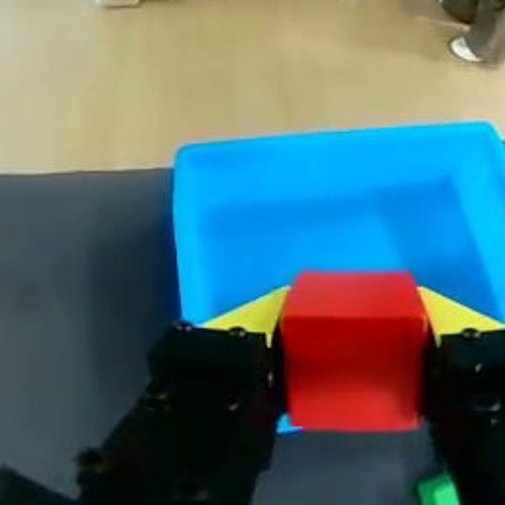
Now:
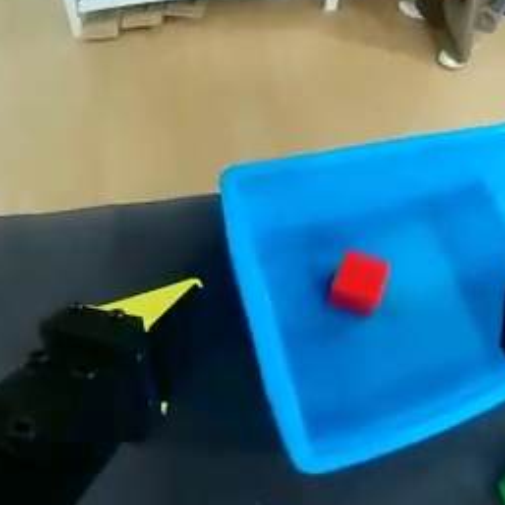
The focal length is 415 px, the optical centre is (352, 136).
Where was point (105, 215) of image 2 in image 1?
[84, 180]
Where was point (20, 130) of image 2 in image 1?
[36, 92]
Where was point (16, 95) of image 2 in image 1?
[34, 57]
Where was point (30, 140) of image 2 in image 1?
[44, 102]
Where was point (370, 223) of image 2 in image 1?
[326, 209]
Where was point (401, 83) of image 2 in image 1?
[415, 70]
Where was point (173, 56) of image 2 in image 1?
[191, 27]
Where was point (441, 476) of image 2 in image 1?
[360, 465]
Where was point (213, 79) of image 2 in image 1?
[228, 53]
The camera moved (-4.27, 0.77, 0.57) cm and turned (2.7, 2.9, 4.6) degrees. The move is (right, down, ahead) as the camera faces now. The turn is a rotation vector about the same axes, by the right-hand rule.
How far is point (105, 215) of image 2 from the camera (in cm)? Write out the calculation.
Same point in image 1: (84, 180)
Lens distortion: too large to triangulate
Depth by eye: about 26.2 cm
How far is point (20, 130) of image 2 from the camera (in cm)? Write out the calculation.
Same point in image 1: (36, 92)
Lens distortion: too large to triangulate
Depth by eye: about 105.6 cm
